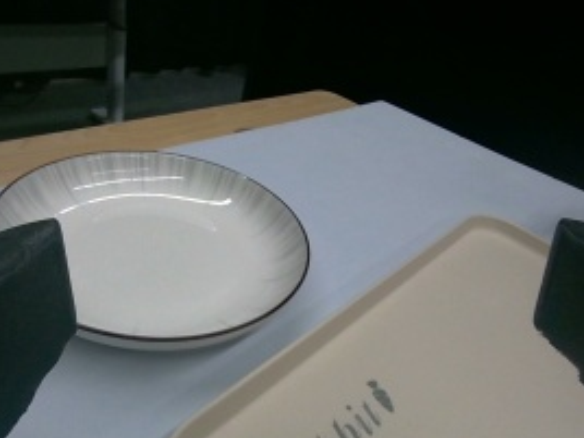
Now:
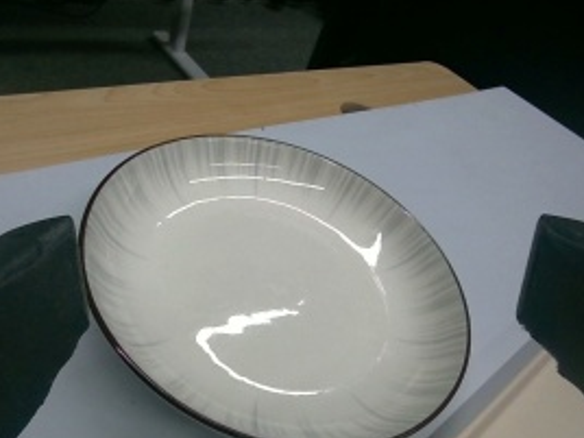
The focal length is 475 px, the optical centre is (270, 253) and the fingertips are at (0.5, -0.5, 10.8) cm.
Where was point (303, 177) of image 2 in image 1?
[182, 176]
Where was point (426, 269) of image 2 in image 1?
[283, 228]
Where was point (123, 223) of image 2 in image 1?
[25, 220]
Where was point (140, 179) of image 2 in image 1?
[39, 188]
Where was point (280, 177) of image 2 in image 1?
[162, 178]
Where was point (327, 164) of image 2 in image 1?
[200, 164]
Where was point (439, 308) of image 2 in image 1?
[290, 253]
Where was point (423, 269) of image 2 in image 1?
[281, 228]
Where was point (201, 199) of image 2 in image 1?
[95, 198]
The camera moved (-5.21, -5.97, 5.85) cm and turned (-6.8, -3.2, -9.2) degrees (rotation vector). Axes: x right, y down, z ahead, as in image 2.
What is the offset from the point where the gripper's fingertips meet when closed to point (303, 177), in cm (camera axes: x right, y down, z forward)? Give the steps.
Same point in image 1: (182, 176)
Lens distortion: small
Without the rotation = (182, 176) rotated by (6.8, 3.2, 9.2) degrees = (225, 106)
Shift in x = 225 - 303 = -78 px
Pixels from centre = 225 - 270 = -45 px
Depth = (focal length * move right - pixels from centre * move ahead) / shift = (475 * (-5.21) - (-45) * 5.85) / (-78) = (-2474.75 - (-263.25)) / (-78) = -2211.5 / (-78) = 28.4 cm
Right of the camera = (x - centre x) * depth / focal length = (303 - 270) * 28.4 / 475 = 2.0 cm
Down from the camera = (y - centre y) * depth / focal length = (177 - 253) * 28.4 / 475 = -4.5 cm
Offset = (right, down, depth) - fingertips = (2.0, -4.5, 28.4) - (0.5, -0.5, 10.8) = (1.5, -4.0, 17.6) cm
Between the fingers? no
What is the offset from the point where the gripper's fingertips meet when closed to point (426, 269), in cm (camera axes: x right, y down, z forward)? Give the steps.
Same point in image 1: (283, 228)
Lens distortion: small
Without the rotation = (283, 228) rotated by (6.8, 3.2, 9.2) degrees = (318, 176)
Shift in x = 318 - 426 = -108 px
Pixels from centre = 318 - 270 = 48 px
Depth = (focal length * move right - pixels from centre * move ahead) / shift = (475 * (-5.21) - 48 * 5.85) / (-108) = (-2474.75 - 280.8) / (-108) = -2755.55 / (-108) = 25.5 cm
Right of the camera = (x - centre x) * depth / focal length = (426 - 270) * 25.5 / 475 = 8.4 cm
Down from the camera = (y - centre y) * depth / focal length = (269 - 253) * 25.5 / 475 = 0.9 cm
Offset = (right, down, depth) - fingertips = (8.4, 0.9, 25.5) - (0.5, -0.5, 10.8) = (7.9, 1.4, 14.7) cm
Between the fingers? no
